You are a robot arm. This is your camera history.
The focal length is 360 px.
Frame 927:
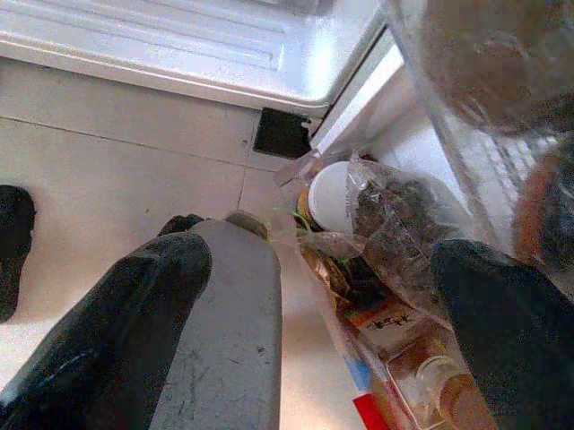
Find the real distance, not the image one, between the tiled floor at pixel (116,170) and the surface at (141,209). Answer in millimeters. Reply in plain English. I'd say 68 mm.
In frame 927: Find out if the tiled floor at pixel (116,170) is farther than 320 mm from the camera yep
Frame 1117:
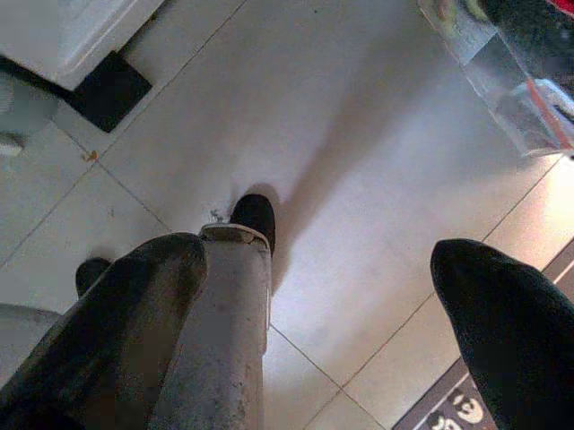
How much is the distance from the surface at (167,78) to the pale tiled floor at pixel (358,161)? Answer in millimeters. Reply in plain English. roughly 342 mm
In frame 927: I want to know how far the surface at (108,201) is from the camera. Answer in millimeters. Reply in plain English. It's about 536 mm away.
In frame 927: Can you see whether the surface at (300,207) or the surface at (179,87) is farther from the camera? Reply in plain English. the surface at (179,87)
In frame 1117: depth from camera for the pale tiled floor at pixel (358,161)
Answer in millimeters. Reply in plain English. About 604 mm.
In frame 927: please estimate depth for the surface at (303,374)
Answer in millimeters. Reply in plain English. It's 549 mm away.
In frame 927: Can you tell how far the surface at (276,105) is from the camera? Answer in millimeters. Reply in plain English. It's about 534 mm away.
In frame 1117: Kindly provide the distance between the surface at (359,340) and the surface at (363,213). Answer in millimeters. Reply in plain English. Around 222 mm.
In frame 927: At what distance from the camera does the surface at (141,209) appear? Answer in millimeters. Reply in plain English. That's 542 mm.
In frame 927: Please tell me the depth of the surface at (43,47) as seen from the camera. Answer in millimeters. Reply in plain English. Looks like 491 mm.
